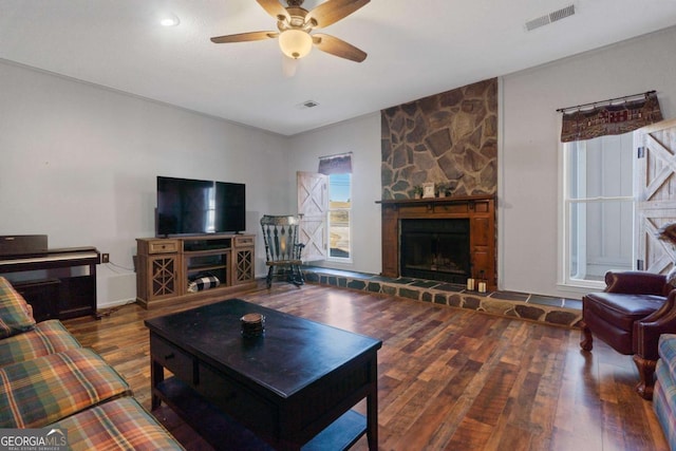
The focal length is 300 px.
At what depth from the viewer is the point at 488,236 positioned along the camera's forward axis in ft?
12.2

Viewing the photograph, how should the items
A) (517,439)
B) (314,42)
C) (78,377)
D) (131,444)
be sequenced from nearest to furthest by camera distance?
(131,444)
(78,377)
(517,439)
(314,42)

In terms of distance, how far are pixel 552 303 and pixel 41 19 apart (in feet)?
17.4

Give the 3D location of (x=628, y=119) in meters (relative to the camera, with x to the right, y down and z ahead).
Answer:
(2.81, -1.02, 2.91)

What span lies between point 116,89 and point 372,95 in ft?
10.7

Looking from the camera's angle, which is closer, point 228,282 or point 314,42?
point 314,42

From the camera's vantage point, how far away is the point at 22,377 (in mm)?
1182

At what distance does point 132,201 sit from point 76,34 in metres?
1.97

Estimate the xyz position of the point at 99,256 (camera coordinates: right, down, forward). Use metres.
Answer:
(-2.63, 0.34, 3.32)

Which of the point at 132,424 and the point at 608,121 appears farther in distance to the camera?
the point at 608,121

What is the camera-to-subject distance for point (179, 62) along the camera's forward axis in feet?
10.4

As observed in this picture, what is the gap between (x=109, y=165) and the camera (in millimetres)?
3803

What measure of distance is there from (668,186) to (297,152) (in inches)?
200

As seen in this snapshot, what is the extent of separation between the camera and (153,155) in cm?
420

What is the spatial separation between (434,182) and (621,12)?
7.62 feet

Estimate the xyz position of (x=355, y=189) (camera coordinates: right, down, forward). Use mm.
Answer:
(297, -611, 5125)

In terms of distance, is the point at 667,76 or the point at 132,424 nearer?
the point at 132,424

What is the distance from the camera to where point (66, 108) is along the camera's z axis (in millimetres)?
3477

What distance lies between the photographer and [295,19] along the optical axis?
2061 millimetres

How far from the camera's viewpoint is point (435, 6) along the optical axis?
7.80 feet

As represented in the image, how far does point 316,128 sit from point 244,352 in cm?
485

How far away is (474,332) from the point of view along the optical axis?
288 centimetres

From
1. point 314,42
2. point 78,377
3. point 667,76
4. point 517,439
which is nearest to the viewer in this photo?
point 78,377
